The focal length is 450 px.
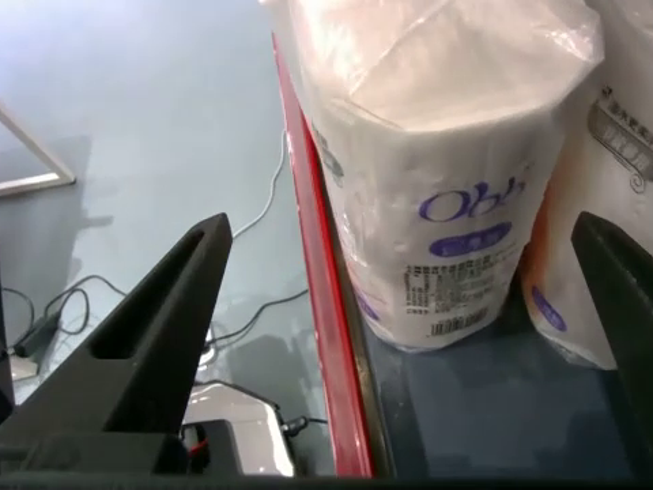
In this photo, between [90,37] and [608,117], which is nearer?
[608,117]

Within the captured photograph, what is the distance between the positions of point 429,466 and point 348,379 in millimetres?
55

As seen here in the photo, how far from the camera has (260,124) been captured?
5.048ft

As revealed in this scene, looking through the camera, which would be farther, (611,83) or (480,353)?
(480,353)

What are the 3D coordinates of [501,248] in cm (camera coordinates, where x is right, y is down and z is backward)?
(5.5, 0.1, -13.5)

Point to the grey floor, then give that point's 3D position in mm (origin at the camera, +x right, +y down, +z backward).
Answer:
[134, 95], at (-700, -547, -1684)

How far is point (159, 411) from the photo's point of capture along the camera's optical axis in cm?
8.3

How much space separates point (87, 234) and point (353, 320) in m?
1.401

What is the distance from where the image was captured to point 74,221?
145.5 cm

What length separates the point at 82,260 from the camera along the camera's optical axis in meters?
1.386

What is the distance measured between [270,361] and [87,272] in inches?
24.81

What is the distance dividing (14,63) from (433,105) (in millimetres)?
2289

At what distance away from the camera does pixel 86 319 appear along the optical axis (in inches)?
50.99

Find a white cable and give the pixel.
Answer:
(261, 215)

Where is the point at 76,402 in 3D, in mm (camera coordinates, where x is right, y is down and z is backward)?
(-38, 24, -71)

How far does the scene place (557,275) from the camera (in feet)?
0.565

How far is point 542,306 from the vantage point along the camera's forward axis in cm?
19.5

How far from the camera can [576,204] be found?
0.462 feet

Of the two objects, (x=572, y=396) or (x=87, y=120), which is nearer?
(x=572, y=396)
